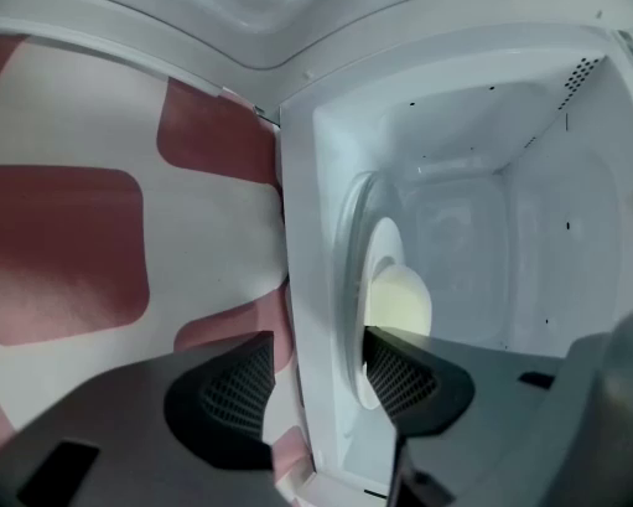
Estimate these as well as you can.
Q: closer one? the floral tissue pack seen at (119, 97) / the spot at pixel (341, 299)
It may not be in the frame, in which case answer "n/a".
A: n/a
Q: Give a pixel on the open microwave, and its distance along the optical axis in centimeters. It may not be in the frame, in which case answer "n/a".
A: (475, 161), 20 cm
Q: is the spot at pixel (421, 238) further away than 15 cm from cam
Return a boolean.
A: true
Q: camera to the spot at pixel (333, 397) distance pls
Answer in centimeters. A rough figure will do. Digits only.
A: 11
